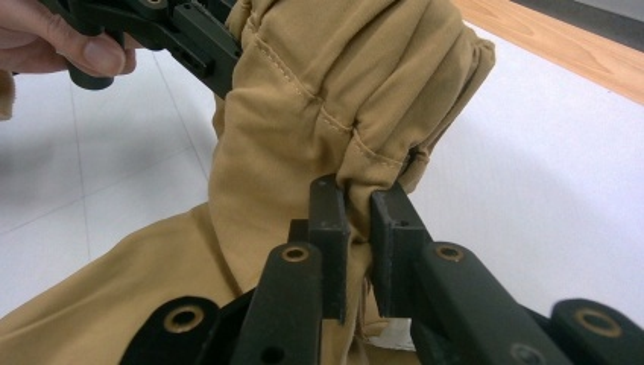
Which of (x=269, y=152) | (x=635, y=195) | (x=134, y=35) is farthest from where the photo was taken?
(x=635, y=195)

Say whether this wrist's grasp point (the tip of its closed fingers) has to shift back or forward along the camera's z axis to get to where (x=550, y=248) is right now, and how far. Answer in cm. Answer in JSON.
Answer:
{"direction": "forward", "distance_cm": 7.4}

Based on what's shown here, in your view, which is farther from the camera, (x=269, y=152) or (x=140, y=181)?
(x=140, y=181)

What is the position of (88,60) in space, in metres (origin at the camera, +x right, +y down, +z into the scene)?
(-0.103, -0.054, 0.144)

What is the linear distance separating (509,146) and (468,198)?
5.6 cm

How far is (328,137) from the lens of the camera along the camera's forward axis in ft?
0.296

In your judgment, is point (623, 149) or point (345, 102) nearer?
point (345, 102)

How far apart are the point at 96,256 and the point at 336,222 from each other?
0.730 ft

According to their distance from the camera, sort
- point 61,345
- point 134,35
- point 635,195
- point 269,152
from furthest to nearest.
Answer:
point 635,195 > point 61,345 > point 134,35 > point 269,152

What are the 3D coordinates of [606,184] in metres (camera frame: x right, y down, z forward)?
(0.179, 0.002, 0.205)

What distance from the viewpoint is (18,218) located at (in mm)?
257

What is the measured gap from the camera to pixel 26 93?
363 millimetres

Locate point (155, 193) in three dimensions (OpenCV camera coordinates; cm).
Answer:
(-12.8, 0.9, 25.4)

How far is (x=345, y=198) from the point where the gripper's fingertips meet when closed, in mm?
16

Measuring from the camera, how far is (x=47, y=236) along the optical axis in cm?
24.2

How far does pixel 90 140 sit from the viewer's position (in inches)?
11.97

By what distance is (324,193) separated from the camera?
89mm

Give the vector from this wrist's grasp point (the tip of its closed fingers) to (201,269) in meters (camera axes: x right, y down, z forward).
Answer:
(-0.079, 0.045, 0.080)

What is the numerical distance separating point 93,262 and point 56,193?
0.415ft

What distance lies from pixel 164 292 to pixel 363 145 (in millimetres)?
156

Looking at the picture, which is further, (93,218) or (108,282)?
(93,218)

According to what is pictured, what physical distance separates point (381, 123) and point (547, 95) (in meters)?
0.245

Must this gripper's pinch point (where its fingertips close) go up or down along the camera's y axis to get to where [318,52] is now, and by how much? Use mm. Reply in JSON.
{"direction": "up", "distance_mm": 40}

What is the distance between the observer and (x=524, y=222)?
198mm

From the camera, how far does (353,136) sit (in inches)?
3.50

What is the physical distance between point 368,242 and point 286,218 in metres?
0.029

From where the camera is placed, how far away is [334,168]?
98mm
